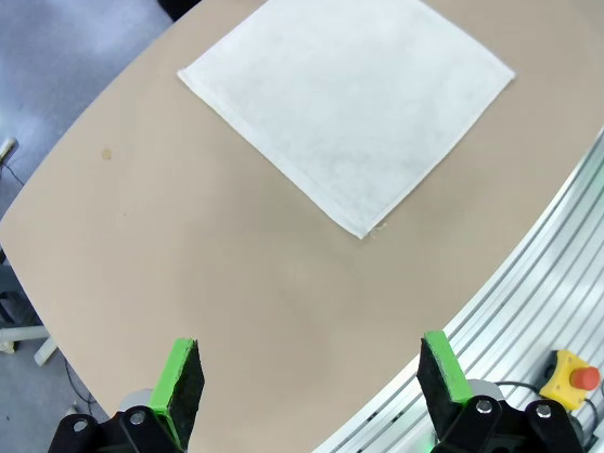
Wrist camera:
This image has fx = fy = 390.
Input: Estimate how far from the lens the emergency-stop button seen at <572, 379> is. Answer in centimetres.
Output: around 47.1 cm
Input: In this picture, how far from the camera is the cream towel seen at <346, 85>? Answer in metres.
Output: around 0.507 m
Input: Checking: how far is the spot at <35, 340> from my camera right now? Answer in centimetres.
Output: around 142.7 cm
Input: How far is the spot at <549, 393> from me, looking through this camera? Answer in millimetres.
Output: around 483 mm
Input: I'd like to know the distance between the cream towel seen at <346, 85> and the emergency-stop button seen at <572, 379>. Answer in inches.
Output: around 21.9 in
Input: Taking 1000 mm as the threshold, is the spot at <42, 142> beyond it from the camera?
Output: yes
